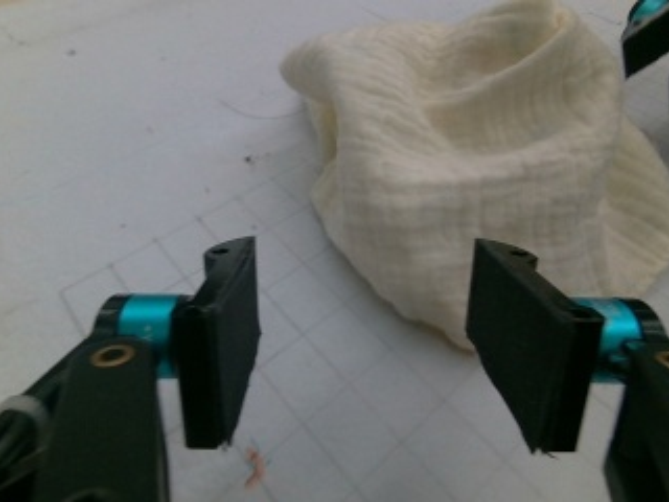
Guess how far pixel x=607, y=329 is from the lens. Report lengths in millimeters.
76 mm
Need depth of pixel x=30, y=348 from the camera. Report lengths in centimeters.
15.1 cm
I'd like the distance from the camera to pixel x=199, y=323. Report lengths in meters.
0.071 m
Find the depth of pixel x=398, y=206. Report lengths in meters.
0.152 m
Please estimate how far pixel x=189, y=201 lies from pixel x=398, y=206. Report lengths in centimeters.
9.8 cm
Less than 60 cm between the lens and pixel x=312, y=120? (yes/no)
yes
